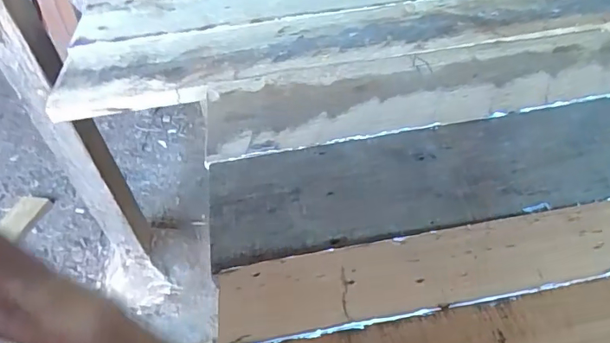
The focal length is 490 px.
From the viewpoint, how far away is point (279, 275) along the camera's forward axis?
503mm

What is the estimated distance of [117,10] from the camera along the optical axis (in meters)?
1.034

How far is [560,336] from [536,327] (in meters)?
0.021

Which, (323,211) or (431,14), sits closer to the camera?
(323,211)

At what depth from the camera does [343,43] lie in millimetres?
848

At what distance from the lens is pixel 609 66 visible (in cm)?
74.0

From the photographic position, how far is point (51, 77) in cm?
114.2

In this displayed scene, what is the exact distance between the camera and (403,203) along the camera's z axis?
1.848ft

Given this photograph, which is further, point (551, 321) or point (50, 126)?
point (50, 126)

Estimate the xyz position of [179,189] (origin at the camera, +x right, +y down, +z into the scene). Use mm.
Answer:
(-486, 71, 1967)

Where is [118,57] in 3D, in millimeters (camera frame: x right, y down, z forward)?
(-324, -199, 885)

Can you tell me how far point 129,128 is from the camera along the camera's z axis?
2248 mm

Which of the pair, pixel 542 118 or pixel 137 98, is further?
pixel 137 98

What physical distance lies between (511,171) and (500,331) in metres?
0.218

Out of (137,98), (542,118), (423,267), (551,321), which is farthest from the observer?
(137,98)

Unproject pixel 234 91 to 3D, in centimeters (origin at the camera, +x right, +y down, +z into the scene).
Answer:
(-10.5, -12.2, 76.1)

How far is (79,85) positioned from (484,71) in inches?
25.61

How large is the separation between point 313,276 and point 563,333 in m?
0.236

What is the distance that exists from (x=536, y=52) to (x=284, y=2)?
488mm

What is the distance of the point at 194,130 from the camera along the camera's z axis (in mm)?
2192

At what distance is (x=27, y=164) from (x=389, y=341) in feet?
7.251

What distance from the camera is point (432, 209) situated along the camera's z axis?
54.9cm

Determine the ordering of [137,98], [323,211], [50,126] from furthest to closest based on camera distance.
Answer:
[50,126]
[137,98]
[323,211]
